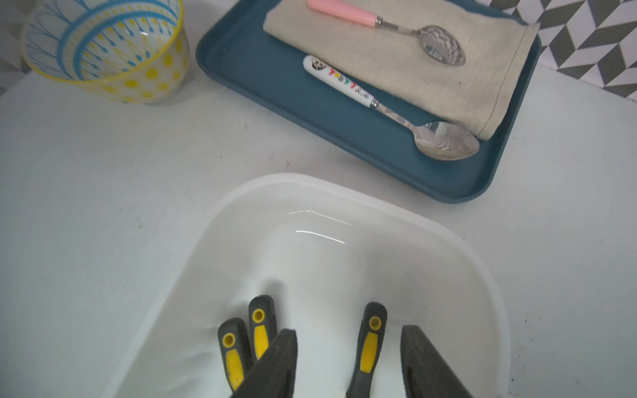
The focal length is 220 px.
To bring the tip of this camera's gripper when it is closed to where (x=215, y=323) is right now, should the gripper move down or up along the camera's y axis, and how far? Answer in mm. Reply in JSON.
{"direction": "down", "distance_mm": 27}

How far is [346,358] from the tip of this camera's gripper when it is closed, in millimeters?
78

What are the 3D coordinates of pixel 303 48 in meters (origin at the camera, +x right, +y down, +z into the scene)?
(-0.025, -0.147, 0.224)

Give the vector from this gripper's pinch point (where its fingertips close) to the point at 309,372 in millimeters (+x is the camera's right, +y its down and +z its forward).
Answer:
(-18, 56, 58)

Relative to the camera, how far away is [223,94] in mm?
223

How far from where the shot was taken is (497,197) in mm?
200

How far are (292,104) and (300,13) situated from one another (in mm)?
100

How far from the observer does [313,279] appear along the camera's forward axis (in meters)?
0.17

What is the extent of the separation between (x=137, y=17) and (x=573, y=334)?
1.528 ft

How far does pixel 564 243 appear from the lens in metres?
0.19

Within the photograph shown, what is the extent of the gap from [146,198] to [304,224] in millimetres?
139

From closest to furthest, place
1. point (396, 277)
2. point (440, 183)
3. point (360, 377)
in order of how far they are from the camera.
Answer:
point (360, 377) → point (396, 277) → point (440, 183)

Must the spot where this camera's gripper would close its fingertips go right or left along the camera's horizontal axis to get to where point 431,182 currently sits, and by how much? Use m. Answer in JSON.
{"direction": "right", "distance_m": 0.085}

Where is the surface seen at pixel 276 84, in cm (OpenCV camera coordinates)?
(-5.3, -11.3, 22.2)

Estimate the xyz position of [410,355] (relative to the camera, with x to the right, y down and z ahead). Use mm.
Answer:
(29, 50, 79)

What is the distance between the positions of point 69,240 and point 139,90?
0.418ft

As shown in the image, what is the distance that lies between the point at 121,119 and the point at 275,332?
0.23 metres

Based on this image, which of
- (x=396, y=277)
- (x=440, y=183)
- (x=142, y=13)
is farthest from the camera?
(x=142, y=13)

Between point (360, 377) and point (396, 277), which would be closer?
point (360, 377)

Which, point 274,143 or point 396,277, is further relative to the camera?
point 274,143

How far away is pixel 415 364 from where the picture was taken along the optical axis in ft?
0.24

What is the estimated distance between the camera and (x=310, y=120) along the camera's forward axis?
0.21m

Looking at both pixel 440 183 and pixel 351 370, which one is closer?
pixel 351 370

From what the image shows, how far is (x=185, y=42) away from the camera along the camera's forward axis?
0.20 m

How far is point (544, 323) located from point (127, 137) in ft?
1.25

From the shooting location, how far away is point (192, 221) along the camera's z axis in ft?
0.61

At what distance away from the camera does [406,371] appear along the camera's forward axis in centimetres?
8.6
